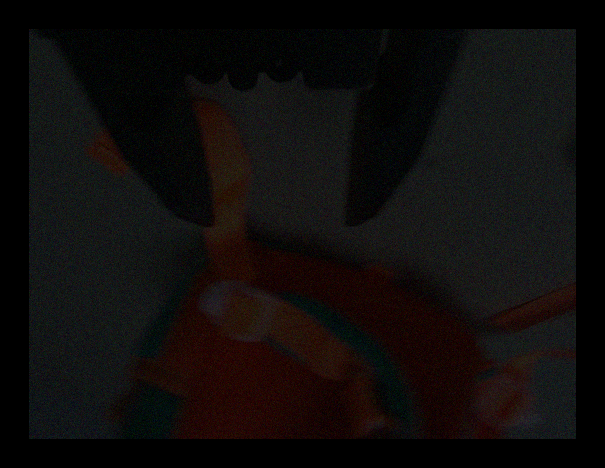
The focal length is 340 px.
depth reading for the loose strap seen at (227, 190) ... 19.5 cm
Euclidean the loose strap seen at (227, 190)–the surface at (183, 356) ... 10.3 cm
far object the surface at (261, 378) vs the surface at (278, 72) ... The surface at (261, 378)
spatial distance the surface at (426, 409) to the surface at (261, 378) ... 9.3 cm
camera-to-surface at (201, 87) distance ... 17.4 cm
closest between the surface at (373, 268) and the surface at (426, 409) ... The surface at (426, 409)
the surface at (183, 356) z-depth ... 20.0 cm
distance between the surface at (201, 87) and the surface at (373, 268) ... 16.8 cm
